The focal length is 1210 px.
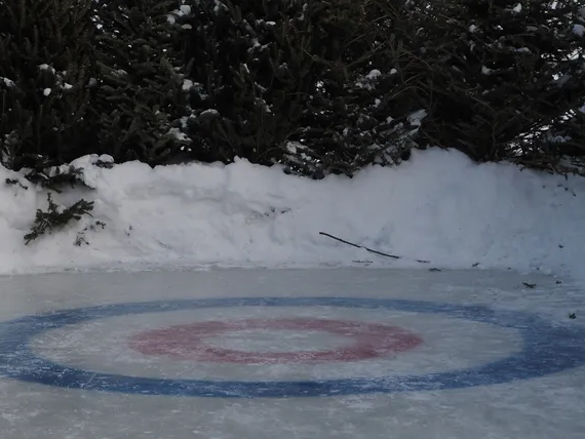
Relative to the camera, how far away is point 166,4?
1196cm

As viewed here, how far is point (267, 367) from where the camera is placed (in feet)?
24.1

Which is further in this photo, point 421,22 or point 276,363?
point 421,22

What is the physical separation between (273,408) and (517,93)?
6540mm

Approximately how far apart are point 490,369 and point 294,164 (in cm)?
540

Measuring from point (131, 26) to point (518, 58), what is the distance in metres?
3.85

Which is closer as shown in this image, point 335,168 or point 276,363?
point 276,363

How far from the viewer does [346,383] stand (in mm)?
6965

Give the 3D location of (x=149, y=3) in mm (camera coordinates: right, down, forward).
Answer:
(-1427, -2152, 11971)

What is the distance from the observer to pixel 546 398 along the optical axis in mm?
6640

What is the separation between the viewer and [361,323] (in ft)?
28.6

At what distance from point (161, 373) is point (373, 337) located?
5.41 feet

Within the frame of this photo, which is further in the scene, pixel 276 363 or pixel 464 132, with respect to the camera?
pixel 464 132

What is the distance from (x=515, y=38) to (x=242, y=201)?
3150 mm

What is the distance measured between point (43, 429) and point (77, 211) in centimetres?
566

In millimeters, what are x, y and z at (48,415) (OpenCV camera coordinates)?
(-1274, 1026, 6349)

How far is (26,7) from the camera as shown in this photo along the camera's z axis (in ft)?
38.6

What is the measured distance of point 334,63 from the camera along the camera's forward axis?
12197mm

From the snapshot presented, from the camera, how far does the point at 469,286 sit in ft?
33.5

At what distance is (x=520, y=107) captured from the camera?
12091 millimetres

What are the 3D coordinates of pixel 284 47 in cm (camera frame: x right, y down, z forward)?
(-8, -173, 1212)
